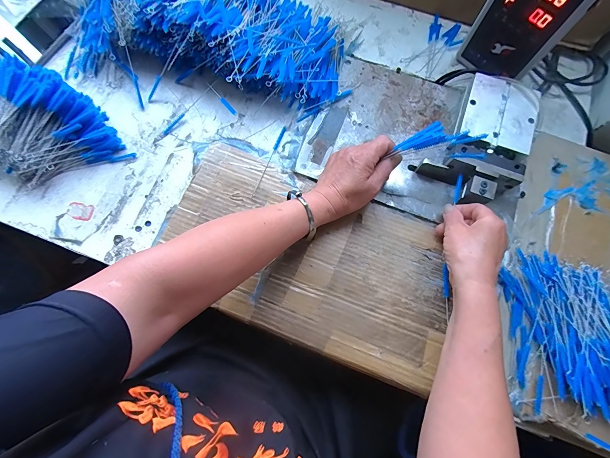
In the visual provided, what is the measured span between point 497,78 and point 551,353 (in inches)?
14.85

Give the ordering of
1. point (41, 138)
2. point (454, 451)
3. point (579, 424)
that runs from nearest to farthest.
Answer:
point (454, 451) < point (579, 424) < point (41, 138)

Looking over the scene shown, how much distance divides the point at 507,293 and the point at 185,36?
56.6cm

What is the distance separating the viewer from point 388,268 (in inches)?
15.80

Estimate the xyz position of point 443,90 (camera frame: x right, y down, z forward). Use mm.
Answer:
(220, -219, 470)

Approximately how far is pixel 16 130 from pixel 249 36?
340 millimetres

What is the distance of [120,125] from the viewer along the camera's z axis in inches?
18.06

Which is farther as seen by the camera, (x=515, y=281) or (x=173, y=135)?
(x=173, y=135)

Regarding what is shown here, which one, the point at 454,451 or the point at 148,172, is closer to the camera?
the point at 454,451

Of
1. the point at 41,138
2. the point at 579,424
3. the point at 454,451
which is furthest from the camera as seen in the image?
the point at 41,138

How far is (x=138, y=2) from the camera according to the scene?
16.11 inches

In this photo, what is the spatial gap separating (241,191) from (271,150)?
0.079m

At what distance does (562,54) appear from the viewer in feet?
1.619

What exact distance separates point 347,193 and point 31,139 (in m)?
0.436

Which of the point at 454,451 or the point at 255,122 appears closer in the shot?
the point at 454,451

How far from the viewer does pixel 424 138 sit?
1.176ft

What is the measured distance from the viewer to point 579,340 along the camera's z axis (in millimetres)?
345

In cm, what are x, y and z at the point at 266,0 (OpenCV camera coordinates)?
(-5.7, -33.8, 43.8)

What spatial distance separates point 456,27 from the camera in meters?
0.505

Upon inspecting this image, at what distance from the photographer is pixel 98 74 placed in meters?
0.478

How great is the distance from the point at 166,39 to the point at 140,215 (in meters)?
0.263

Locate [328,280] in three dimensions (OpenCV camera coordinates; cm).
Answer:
(3.2, 6.9, 39.6)

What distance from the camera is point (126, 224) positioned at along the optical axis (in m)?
0.416
